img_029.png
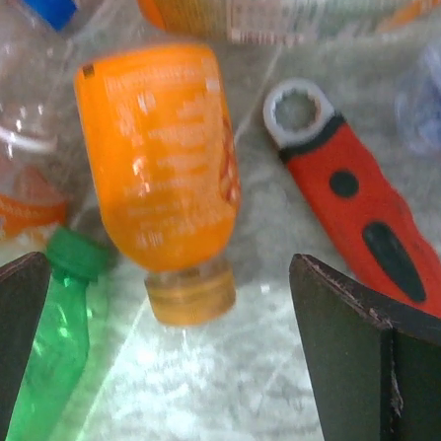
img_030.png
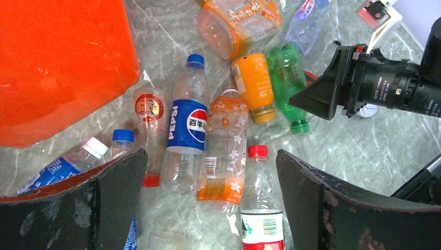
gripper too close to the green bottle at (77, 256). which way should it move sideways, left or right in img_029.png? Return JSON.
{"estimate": "right"}
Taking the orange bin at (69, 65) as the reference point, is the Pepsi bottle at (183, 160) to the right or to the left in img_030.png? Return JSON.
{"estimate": "right"}
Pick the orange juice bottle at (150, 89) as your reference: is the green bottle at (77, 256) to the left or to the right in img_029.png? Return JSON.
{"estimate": "left"}
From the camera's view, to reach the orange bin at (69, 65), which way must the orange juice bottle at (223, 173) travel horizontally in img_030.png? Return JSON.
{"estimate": "left"}
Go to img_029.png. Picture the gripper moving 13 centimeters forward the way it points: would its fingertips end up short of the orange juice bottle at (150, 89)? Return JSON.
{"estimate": false}
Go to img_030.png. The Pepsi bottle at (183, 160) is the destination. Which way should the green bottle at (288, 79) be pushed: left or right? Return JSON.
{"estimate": "left"}
